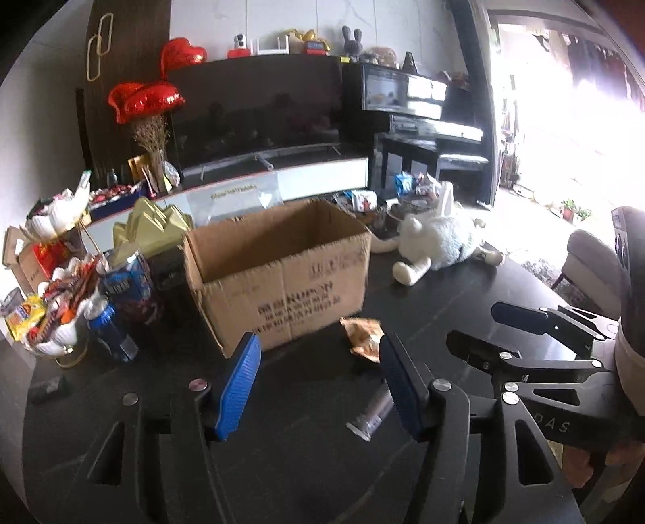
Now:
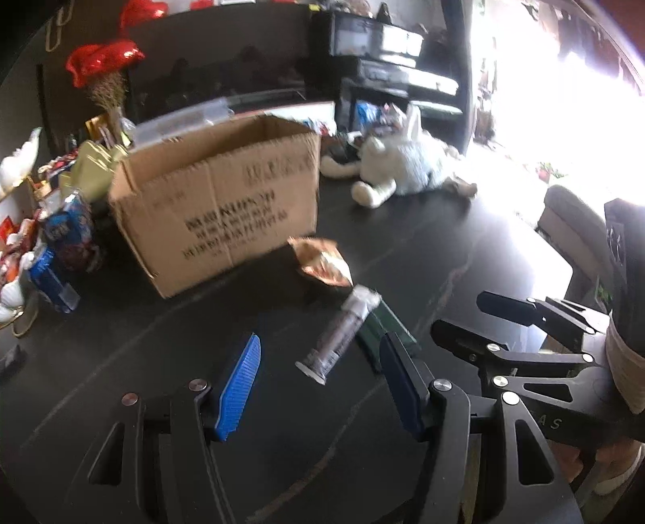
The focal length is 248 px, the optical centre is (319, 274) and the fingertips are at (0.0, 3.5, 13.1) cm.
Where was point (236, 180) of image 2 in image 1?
[303, 275]
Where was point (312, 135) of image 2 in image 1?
[365, 235]
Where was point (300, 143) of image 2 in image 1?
[355, 242]
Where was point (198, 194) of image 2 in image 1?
[271, 287]
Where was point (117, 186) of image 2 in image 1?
[191, 268]
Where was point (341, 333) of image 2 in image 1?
[385, 400]
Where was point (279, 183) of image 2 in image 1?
[336, 275]
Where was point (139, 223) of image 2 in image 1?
[217, 307]
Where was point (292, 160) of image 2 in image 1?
[348, 257]
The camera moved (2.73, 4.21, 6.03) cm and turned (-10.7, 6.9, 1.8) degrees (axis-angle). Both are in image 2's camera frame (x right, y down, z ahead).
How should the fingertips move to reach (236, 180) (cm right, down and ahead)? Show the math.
Match in image 1: (303, 275)
Lens distortion: too large to triangulate
Depth by eye ≈ 22.5 cm
Right of the camera ≈ -8.2 cm
Down from the camera ≈ -9.3 cm
Offset = (right, down, depth) − fingertips = (-8.2, -9.3, 22.5) − (0.0, 3.5, 13.1) = (-8.2, -12.8, 9.4) cm
If I closed now, would that point be between the fingertips? no
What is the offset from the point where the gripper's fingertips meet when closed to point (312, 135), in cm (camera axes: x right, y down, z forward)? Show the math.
Match in image 1: (365, 235)
Lens distortion: too large to triangulate
Depth by eye ≈ 23.8 cm
Right of the camera ≈ -0.7 cm
Down from the camera ≈ -14.9 cm
Offset = (right, down, depth) − fingertips = (-0.7, -14.9, 23.8) − (0.0, 3.5, 13.1) = (-0.7, -18.4, 10.7) cm
If I closed now, would that point be between the fingertips? no
